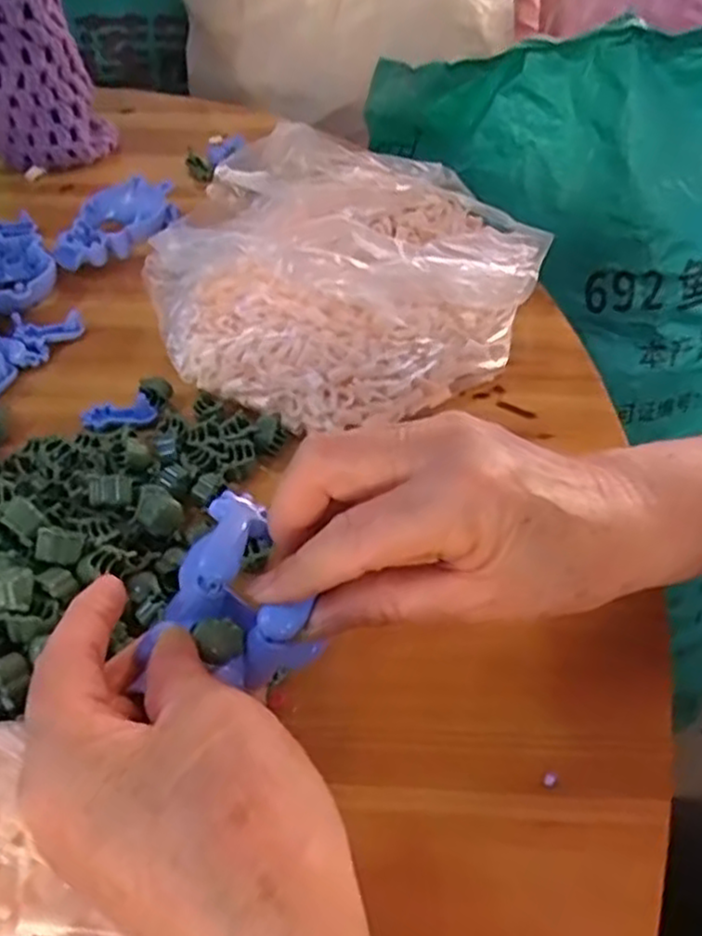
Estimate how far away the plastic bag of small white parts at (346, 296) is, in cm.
43.4
